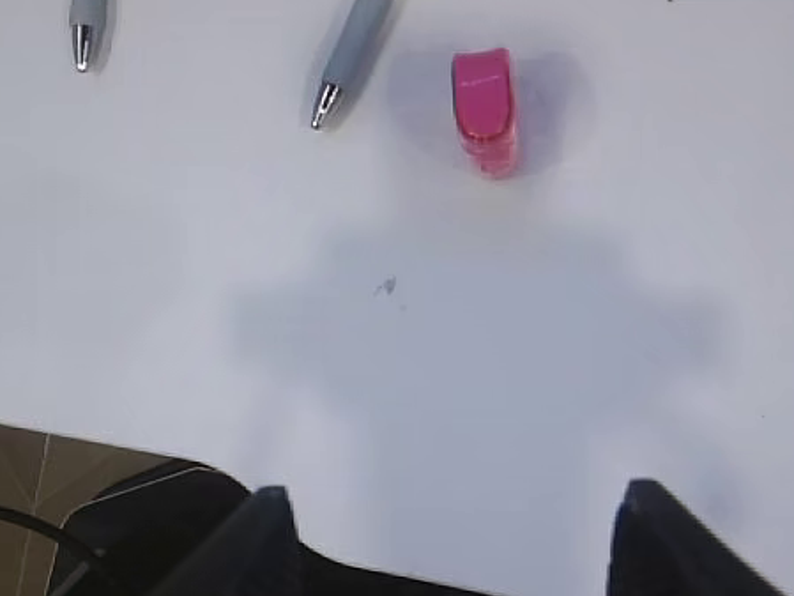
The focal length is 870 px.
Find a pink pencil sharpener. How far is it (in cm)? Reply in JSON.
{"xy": [481, 75], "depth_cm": 27.6}
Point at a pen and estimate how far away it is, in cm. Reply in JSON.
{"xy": [356, 41], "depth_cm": 30.7}
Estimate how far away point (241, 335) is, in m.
0.313
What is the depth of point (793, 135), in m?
0.292
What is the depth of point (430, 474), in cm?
29.9
